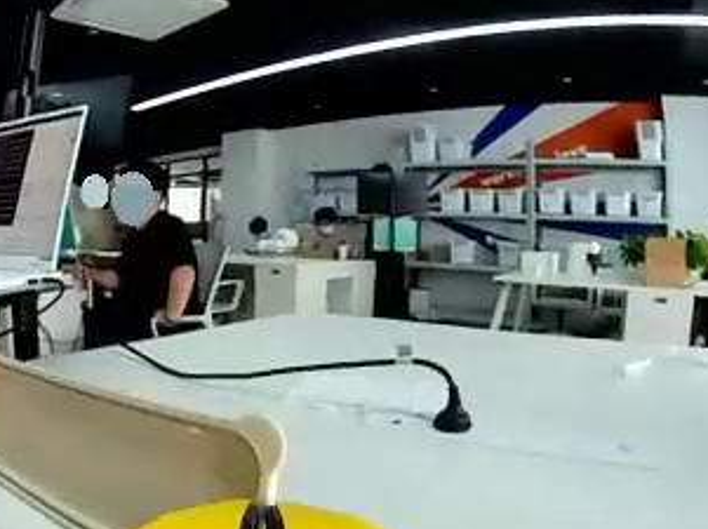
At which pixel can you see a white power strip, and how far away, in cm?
(518, 443), 40.6 cm

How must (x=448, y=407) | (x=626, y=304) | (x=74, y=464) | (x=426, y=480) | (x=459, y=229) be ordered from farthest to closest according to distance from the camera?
(x=459, y=229) → (x=626, y=304) → (x=448, y=407) → (x=426, y=480) → (x=74, y=464)

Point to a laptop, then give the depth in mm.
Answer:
(1,198), 600 mm

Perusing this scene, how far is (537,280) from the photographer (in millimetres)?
2821

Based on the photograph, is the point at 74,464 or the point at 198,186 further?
the point at 198,186

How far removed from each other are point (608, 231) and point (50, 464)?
197.43 inches

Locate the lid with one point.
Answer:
[83, 440]

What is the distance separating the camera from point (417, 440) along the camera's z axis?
41.7 centimetres

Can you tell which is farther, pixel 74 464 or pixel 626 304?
pixel 626 304

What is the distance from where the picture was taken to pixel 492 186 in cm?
512.5

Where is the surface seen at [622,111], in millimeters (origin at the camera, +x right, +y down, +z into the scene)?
(2851, -1564, 4456)

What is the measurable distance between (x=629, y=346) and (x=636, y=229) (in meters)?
4.124

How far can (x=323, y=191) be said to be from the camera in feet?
19.029

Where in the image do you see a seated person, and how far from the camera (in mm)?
(149, 262), 1988 mm

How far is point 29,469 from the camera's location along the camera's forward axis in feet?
0.521

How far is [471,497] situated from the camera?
0.311 m

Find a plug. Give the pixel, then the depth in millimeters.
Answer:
(450, 417), 438 millimeters

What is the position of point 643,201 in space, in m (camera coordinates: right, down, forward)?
(2.842, -0.616, 4.206)

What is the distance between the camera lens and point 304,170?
602.5 centimetres

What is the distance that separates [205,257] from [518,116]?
159.96 inches

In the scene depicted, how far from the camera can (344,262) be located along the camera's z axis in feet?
13.159

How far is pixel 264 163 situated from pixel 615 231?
13.021ft
